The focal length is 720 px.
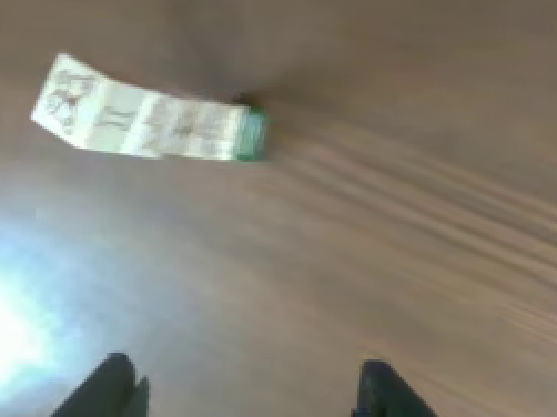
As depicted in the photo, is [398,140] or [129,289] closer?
[398,140]

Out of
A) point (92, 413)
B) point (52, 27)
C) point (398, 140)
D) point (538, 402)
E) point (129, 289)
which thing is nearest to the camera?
point (92, 413)

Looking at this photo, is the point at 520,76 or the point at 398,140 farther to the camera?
the point at 398,140

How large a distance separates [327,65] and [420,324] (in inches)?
5.81

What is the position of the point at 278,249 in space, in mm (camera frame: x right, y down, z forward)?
(0, 22, 411)

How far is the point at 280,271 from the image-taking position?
1.347 ft

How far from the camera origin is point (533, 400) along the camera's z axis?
1.176 ft

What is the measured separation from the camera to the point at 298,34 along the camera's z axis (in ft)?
1.337

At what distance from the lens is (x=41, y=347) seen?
0.477m

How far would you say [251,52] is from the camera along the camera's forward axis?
41.9 centimetres

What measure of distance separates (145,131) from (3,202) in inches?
8.94

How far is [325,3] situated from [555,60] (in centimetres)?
12.7

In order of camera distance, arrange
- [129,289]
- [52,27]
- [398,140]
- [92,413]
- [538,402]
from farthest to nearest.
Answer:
[52,27], [129,289], [398,140], [538,402], [92,413]

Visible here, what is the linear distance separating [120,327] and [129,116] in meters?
0.196

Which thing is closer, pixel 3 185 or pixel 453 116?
pixel 453 116

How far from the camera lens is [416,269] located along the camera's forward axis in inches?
14.98

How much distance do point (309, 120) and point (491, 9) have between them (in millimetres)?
112

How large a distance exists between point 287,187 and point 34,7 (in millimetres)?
231

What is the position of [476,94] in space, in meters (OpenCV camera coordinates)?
(0.101, -0.059, 0.369)

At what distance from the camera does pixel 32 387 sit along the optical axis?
1.573ft

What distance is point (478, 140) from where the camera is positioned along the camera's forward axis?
1.208 ft

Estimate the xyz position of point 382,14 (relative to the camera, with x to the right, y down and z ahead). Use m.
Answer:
(0.057, -0.106, 0.388)

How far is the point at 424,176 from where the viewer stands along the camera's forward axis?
1.243ft
